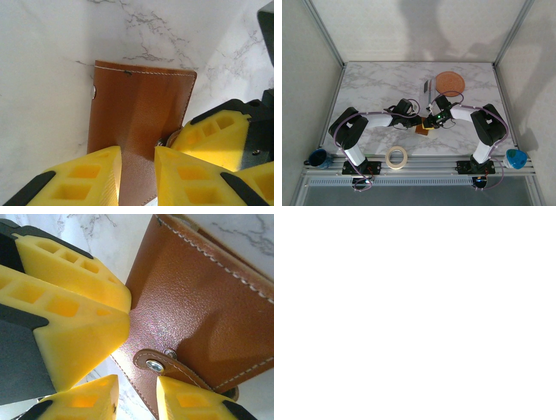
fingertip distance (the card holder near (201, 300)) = 5.6 cm
